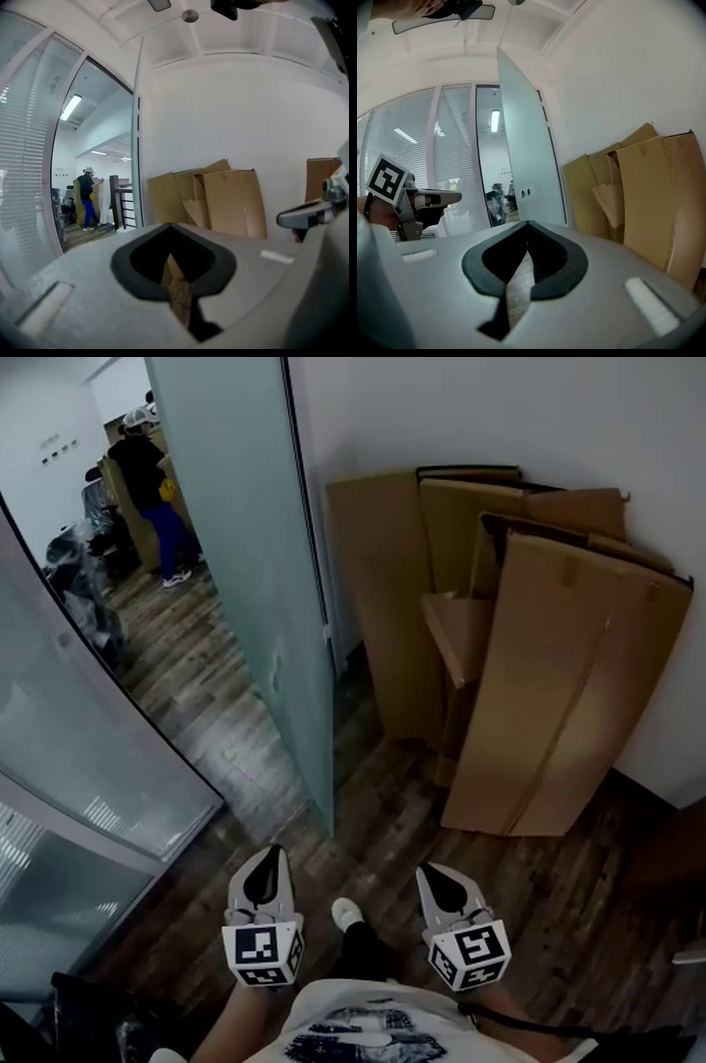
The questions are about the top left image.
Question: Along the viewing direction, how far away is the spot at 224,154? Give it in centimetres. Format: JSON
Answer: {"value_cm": 101.9}

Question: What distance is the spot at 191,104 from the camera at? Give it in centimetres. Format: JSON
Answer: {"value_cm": 117.6}

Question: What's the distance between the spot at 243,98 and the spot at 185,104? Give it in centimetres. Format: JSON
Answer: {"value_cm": 74.3}

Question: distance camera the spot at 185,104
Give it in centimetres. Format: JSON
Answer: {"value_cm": 120.1}

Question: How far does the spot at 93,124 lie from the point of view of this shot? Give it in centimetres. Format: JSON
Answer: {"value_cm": 219.8}

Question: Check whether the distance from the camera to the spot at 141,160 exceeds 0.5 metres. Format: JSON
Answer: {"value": true}

